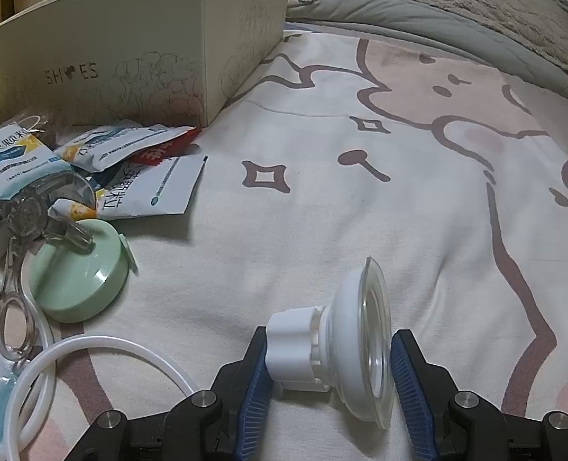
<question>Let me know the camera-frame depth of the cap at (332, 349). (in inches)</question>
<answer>3.4</answer>
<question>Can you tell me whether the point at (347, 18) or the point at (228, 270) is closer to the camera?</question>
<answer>point at (228, 270)</answer>
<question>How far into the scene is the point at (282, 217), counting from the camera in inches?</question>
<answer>6.2</answer>
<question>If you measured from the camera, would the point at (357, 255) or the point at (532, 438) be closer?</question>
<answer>point at (532, 438)</answer>
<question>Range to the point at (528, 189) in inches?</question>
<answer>7.7</answer>
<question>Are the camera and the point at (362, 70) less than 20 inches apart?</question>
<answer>Yep.</answer>
